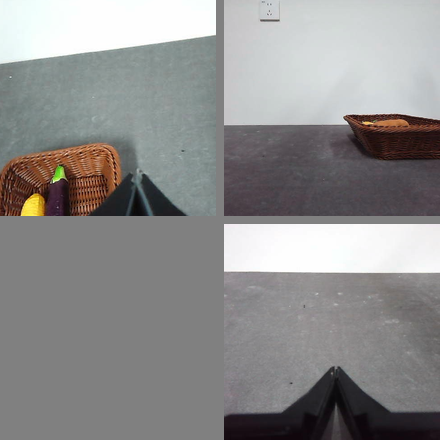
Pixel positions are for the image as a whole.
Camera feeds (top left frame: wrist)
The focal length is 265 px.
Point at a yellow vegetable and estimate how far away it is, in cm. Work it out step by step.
Position in the image: (32, 210)
Opposite edges: (21, 211), (44, 212)
Size in the image = √((44 - 21)² + (212 - 211)²) = 23 px
Real size ≈ 3.5 cm
Distance = focal length × real size / size in the image = 265 × 3.5 / 23 = 40.3 cm
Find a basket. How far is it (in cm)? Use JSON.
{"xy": [90, 164], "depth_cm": 44.9}
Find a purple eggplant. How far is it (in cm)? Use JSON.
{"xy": [57, 200], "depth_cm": 40.8}
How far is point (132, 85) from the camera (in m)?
0.568
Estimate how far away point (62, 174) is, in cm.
43.2
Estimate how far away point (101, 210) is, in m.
0.090
